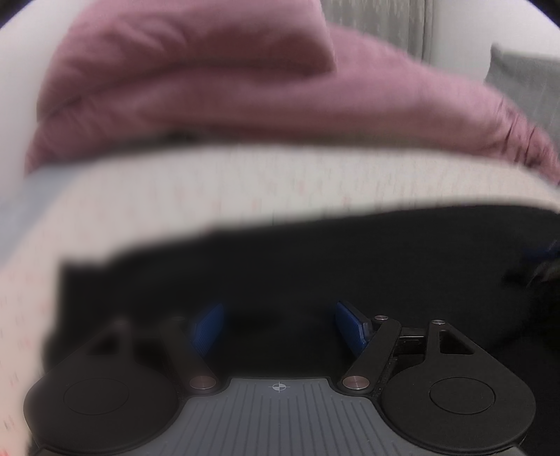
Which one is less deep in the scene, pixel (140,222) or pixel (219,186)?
The nearer one is pixel (140,222).

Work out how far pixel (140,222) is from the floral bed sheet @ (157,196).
That's roughly 56 mm.

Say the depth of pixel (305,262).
Close to 208 mm.

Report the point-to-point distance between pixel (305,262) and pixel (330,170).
roughly 215 mm

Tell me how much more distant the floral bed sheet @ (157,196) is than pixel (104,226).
50 mm behind.

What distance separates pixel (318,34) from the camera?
Its depth is about 364 mm.

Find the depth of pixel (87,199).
It's 302 mm away.

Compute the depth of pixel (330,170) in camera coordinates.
It's 376 mm away.

